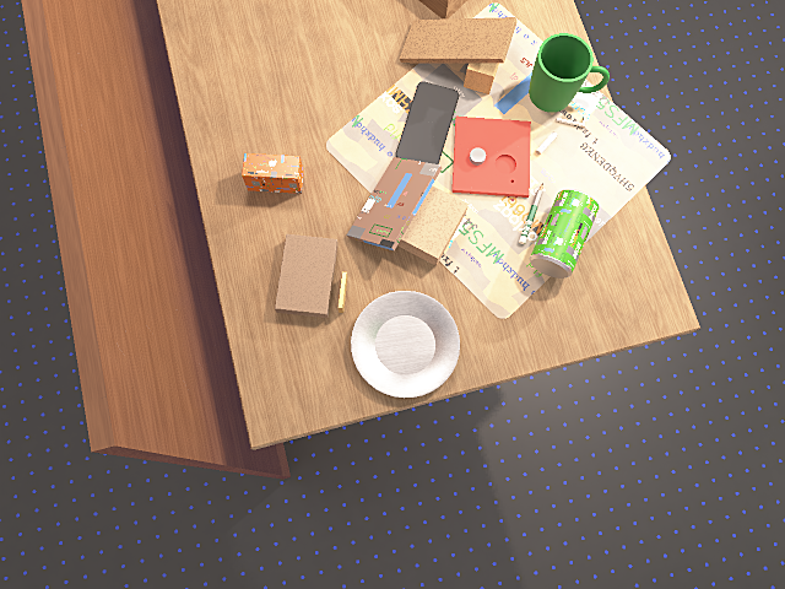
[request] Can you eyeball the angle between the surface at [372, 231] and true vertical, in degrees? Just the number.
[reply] 57
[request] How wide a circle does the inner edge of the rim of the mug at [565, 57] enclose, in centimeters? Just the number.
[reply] 7.5
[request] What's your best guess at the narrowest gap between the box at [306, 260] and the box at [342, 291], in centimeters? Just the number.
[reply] 1.4
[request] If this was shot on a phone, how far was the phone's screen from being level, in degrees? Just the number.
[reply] 15
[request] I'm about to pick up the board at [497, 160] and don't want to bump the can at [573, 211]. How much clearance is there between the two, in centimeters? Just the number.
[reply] 4.1
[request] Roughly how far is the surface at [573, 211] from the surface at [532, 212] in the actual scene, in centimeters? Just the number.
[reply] 7.6
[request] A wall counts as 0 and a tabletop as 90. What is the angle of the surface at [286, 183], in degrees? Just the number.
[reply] 2
